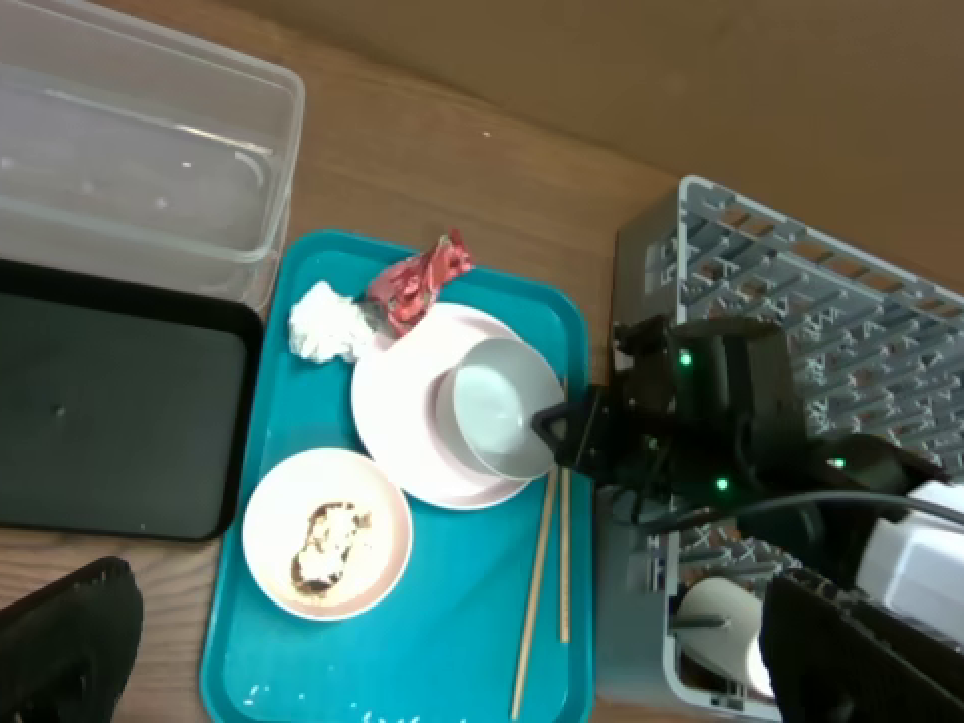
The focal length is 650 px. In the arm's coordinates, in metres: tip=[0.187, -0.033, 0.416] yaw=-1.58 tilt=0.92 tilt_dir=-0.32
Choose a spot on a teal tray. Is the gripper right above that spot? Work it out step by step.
Teal tray: at (408, 663)
Spot straight below the gripper: (226, 629)
Offset right in the picture ≈ 0.136 m
Offset up in the picture ≈ -0.023 m
Picture right, in the arm's axes = (cos(yaw), sin(yaw)) = (cos(-1.58), sin(-1.58)) = (-0.009, -1.000)
Picture up, in the arm's axes = (-sin(yaw), cos(yaw)) = (1.000, -0.009)
Move = offset right × picture right + offset up × picture up = 0.136 × (-0.009, -1.000) + (-0.023) × (1.000, -0.009) = (-0.024, -0.136) m
New position = tip + move = (0.187, -0.033) + (-0.024, -0.136) = (0.163, -0.169) m
Length of the move = √((-0.024)² + (-0.136)²) = 0.138 m
Lined up (within 0.02 m)? 0.138 ≥ 0.02, so no
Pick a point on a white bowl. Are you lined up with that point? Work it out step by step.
White bowl: at (328, 474)
Spot straight below the gripper: (226, 629)
Offset right in the picture ≈ 0.058 m
Offset up in the picture ≈ 0.109 m
Picture right, in the arm's axes = (cos(yaw), sin(yaw)) = (cos(-1.58), sin(-1.58)) = (-0.009, -1.000)
Picture up, in the arm's axes = (-sin(yaw), cos(yaw)) = (1.000, -0.009)
Move = offset right × picture right + offset up × picture up = 0.058 × (-0.009, -1.000) + 0.109 × (1.000, -0.009) = (0.108, -0.059) m
New position = tip + move = (0.187, -0.033) + (0.108, -0.059) = (0.295, -0.092) m
Length of the move = √(0.108² + (-0.059)²) = 0.123 m
Lined up (within 0.02 m)? 0.123 ≥ 0.02, so no
